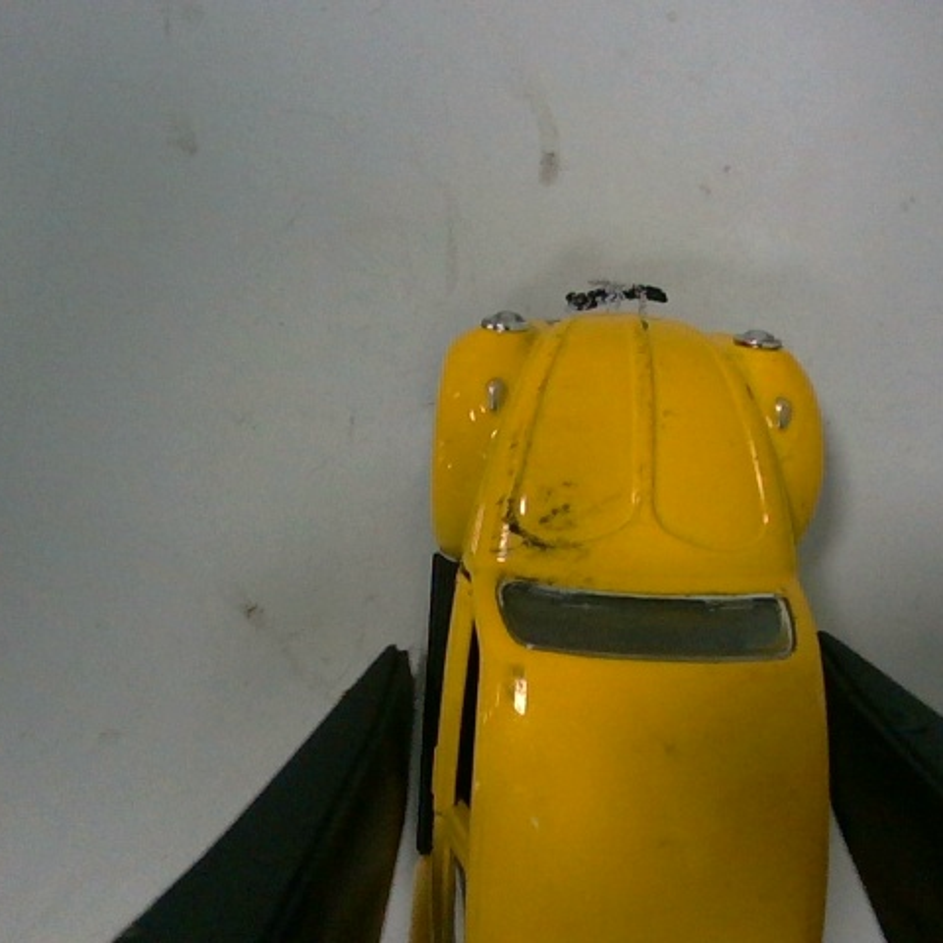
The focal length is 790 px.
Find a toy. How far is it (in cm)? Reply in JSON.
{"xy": [621, 747], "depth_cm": 7.8}
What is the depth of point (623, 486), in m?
0.089
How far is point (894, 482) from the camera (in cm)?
12.2
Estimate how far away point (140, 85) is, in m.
0.116
